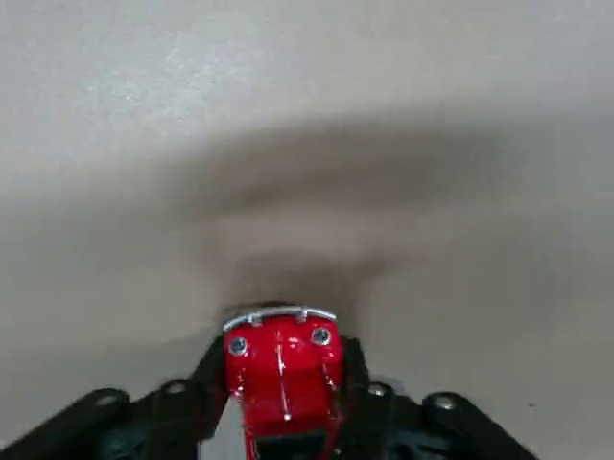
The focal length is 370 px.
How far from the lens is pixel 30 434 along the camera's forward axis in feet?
0.289

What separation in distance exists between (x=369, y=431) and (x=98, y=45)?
14.1 centimetres

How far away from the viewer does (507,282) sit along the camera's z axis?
147 millimetres

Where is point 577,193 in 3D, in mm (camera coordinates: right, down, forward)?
(99, -16, 136)

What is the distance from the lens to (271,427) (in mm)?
125

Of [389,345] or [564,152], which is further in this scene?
[389,345]

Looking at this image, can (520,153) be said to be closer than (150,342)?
Yes

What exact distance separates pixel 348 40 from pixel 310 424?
129 mm

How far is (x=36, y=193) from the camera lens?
137 millimetres

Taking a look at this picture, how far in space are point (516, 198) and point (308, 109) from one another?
0.083 m

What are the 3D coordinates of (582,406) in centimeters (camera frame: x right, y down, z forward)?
(12.2, 7.6, 16.4)

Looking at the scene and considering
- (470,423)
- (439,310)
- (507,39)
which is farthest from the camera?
(439,310)

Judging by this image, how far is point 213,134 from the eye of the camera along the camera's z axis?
0.131m

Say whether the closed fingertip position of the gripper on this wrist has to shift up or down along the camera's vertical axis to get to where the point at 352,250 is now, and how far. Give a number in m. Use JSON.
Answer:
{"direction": "up", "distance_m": 0.045}

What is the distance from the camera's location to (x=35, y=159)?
13.4 cm

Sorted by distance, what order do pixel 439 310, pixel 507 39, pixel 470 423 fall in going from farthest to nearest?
pixel 439 310 → pixel 507 39 → pixel 470 423

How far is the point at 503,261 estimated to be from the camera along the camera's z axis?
0.144m

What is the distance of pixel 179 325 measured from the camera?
15.3cm

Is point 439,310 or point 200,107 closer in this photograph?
point 200,107

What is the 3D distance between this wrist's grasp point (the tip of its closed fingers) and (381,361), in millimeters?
39

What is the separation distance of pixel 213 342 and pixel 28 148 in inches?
3.84

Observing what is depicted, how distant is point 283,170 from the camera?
134 millimetres

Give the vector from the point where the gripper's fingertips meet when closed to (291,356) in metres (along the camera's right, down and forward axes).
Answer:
(0.002, -0.008, -0.025)

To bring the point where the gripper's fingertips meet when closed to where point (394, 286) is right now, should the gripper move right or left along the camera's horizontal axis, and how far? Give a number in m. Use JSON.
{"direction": "right", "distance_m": 0.042}

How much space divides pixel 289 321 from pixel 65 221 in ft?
0.305

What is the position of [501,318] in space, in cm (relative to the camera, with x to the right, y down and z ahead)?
(7.9, 3.4, 15.1)

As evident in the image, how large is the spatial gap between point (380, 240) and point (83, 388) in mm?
144
